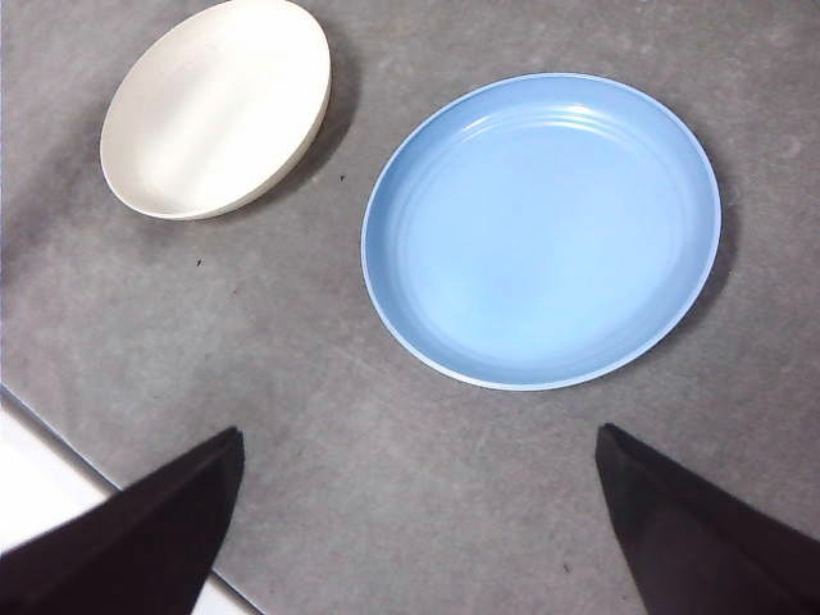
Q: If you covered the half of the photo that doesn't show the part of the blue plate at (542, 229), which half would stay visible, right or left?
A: Right.
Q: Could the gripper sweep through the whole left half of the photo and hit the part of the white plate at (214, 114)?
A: Yes.
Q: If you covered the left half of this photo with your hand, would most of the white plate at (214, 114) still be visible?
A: No.
